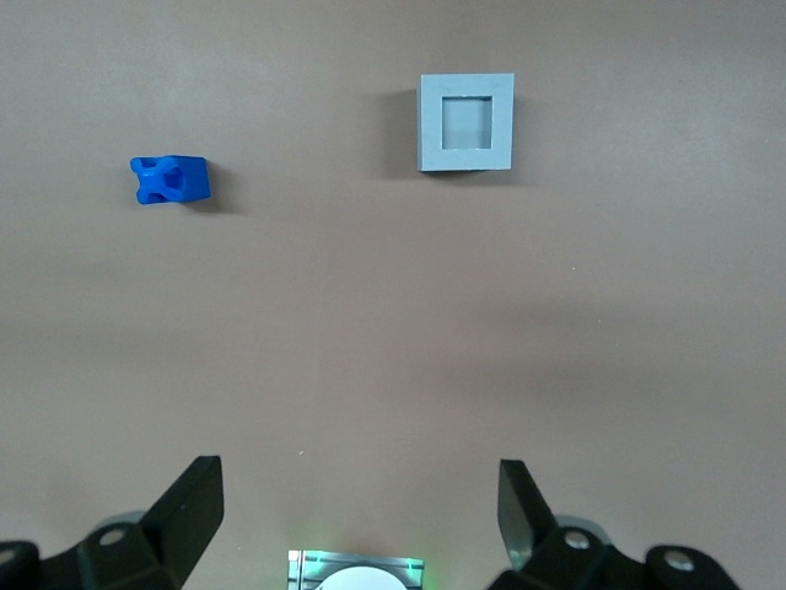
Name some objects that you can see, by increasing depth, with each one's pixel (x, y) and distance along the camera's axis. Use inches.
1. blue plastic block: [464, 121], 18.6 in
2. blue plastic block: [166, 178], 19.5 in

